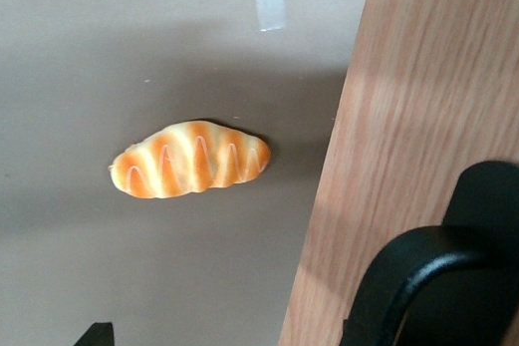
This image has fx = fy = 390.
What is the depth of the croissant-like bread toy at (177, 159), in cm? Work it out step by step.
Real size ≈ 13.3 cm
Edges: (111, 172), (264, 143)
Size in pixels = √((264 - 111)² + (172 - 143)²) = 156 px
Distance = focal length × real size / size in pixels = 390 × 13.3 / 156 = 33.2 cm
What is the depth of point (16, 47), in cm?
28.3
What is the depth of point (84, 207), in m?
0.340
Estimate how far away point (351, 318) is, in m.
0.115
